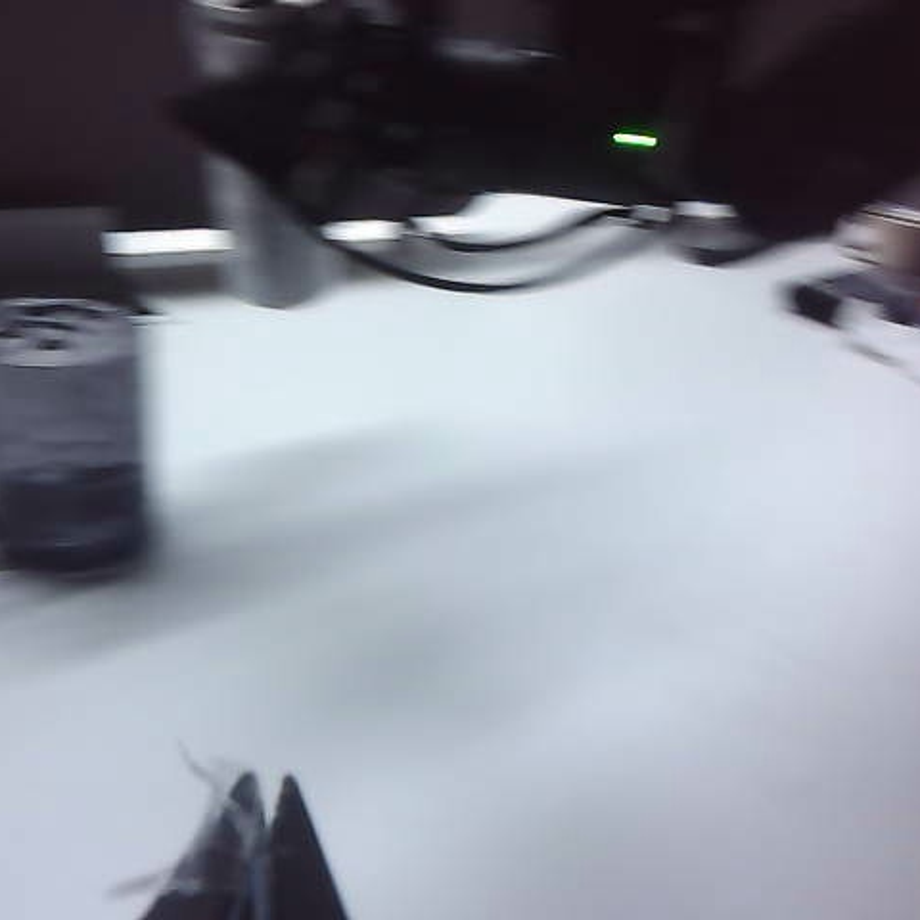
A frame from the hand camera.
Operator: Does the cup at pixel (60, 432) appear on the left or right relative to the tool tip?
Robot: Left.
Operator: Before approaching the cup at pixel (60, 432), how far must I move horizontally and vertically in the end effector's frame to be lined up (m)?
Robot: 0.104 meters left, 0.074 meters down.
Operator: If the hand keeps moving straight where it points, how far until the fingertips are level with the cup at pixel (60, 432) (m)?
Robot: 0.235 meters.
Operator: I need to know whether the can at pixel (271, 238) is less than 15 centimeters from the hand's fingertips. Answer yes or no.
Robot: No.
